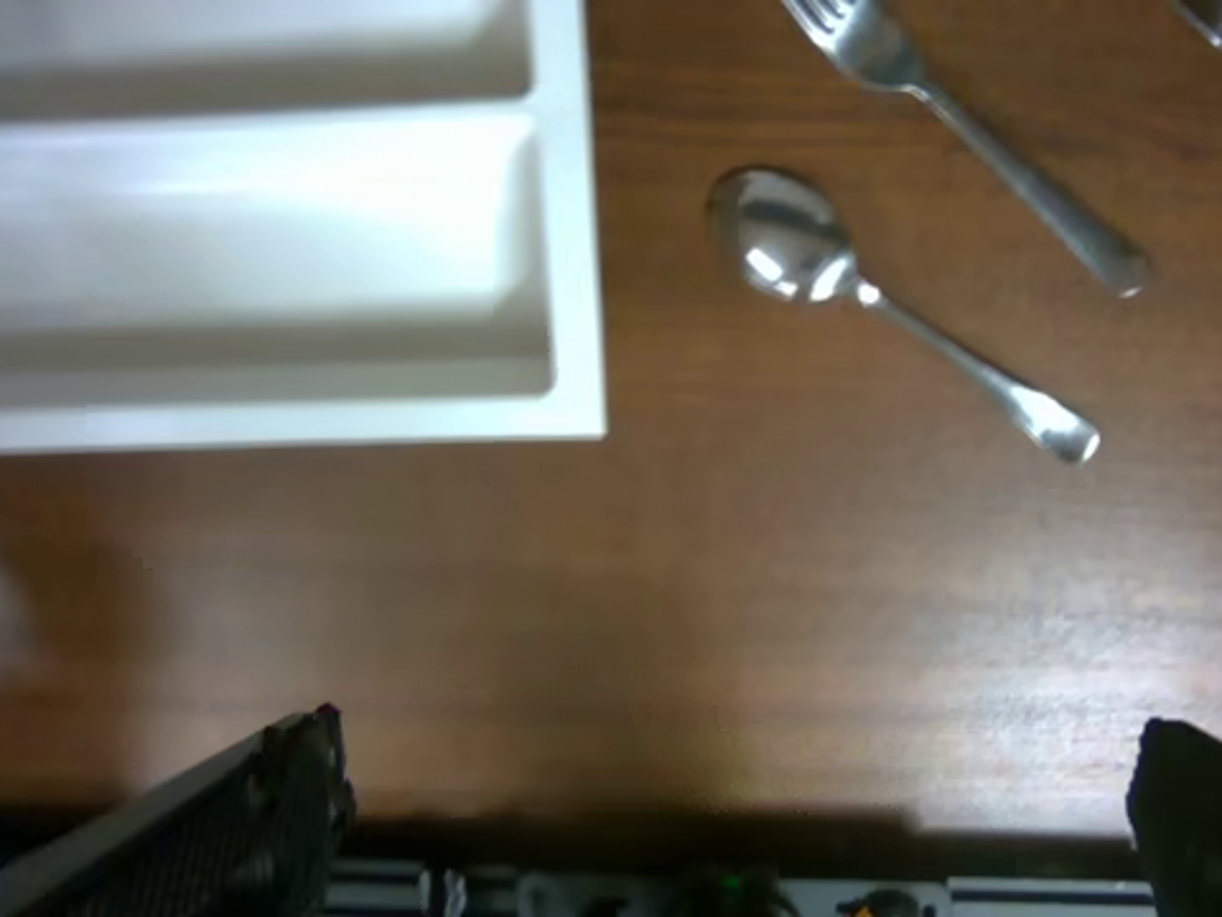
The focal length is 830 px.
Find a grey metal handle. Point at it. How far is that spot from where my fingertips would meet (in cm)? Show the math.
Where the fingertips would meet: pixel (729, 758), depth ≈ 9.5 cm
Grey metal handle: pixel (1113, 258), depth ≈ 33.6 cm
Forward = object depth − fingertip depth = 33.6 − 9.5 = 24.1 cm
Right of the fingertips ≈ 15.7 cm
Down from the fingertips ≈ -11.5 cm
Distance = √(forward² + right² + down²) = √(24.1² + 15.7² + (-11.5)²) = 31.0 cm
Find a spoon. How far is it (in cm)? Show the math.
Location: (780, 238)
Edges: (714, 190), (1095, 445)
Span in the image = √((1095 − 714)² + (445 − 190)²) = 458 px
Physical span ≈ 19.4 cm
Depth = focal length × physical span ÷ span in the image = 830 × 19.4 ÷ 458 = 35.2 cm
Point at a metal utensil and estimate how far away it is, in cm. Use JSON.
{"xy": [859, 49], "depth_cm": 32.1}
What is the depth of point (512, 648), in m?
0.383
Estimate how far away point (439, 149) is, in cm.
31.7
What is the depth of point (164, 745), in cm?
40.1
